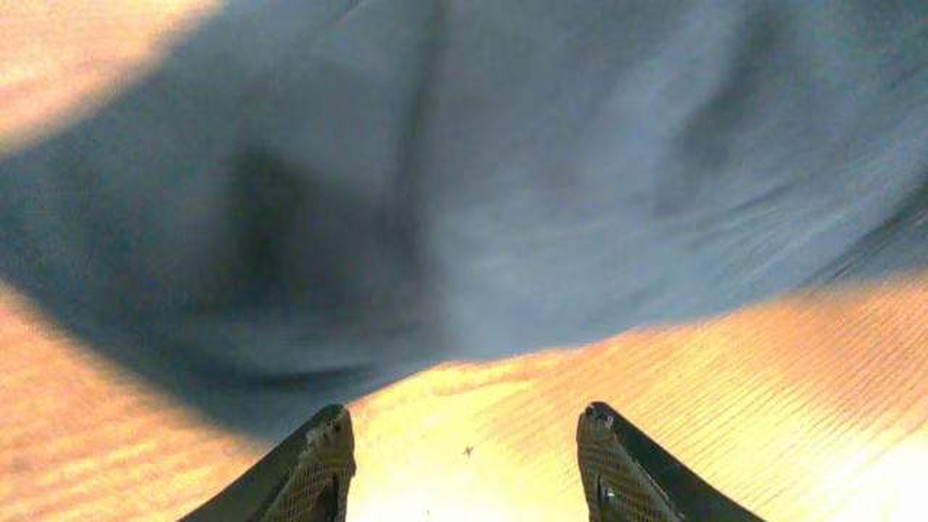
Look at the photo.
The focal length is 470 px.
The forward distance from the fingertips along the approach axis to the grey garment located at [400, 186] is 233 mm.
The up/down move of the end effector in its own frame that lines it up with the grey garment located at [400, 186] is 21 mm down.
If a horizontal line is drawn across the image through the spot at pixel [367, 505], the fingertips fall above it.
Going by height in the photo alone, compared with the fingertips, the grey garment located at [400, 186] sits higher.
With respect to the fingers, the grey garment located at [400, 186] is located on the left.
